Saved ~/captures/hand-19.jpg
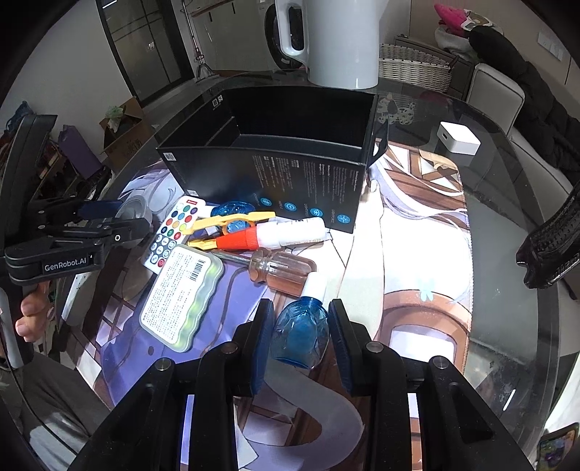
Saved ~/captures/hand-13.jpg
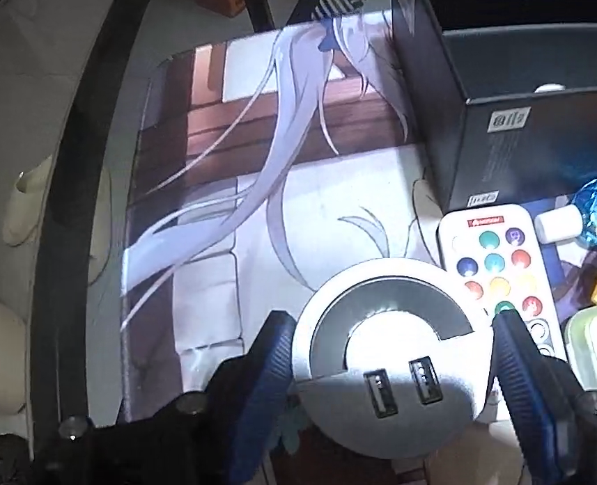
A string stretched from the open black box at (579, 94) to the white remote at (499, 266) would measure 3.0 inches.
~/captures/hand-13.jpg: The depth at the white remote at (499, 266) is 6.1 inches.
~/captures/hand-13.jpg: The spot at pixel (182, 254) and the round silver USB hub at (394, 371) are 4.7 inches apart.
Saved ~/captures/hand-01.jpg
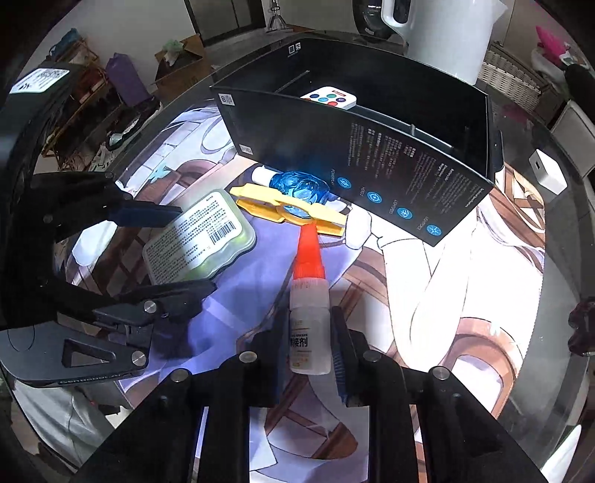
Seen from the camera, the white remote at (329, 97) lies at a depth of 6.3 inches.
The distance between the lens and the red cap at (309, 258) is 5.0 inches.
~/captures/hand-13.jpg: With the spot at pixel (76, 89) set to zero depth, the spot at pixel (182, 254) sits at -3.2 inches.
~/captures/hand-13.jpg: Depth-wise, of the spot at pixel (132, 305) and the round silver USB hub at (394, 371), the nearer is the round silver USB hub at (394, 371).
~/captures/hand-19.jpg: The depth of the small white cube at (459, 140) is 8.2 inches.
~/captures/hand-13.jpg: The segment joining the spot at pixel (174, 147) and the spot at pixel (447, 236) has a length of 5.8 inches.
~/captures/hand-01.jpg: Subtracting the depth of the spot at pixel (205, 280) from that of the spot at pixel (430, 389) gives -2.7 inches.
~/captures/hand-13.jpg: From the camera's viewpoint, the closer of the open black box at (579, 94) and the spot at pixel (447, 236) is the open black box at (579, 94).
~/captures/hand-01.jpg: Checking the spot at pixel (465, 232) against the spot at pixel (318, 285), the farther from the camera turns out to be the spot at pixel (465, 232).
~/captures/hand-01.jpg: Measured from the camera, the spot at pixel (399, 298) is 5.2 inches away.
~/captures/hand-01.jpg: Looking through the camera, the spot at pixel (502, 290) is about 4.9 inches away.
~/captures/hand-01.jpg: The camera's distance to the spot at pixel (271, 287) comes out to 5.5 inches.
